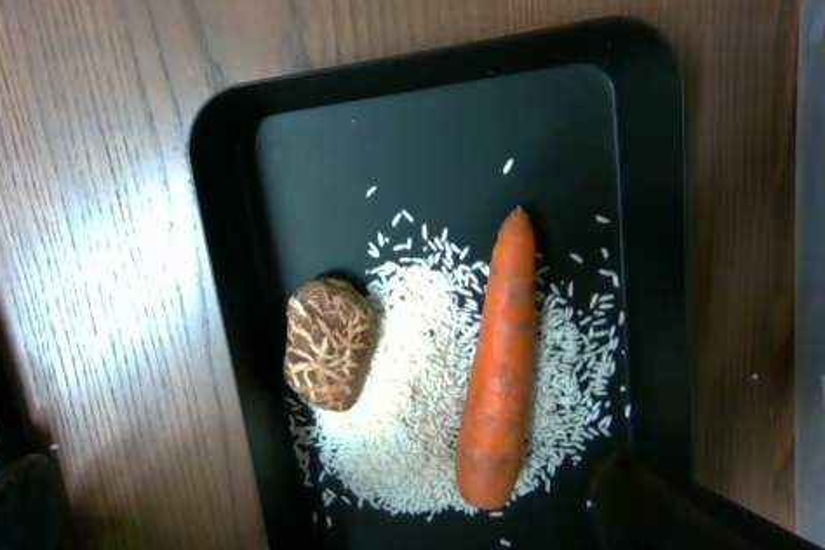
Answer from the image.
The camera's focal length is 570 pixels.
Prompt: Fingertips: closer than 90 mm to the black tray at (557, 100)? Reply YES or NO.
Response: NO

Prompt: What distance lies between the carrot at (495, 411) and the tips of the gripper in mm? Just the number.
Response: 175

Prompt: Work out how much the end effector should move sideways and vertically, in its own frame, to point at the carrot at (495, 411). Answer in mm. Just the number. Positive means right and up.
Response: [75, -90]

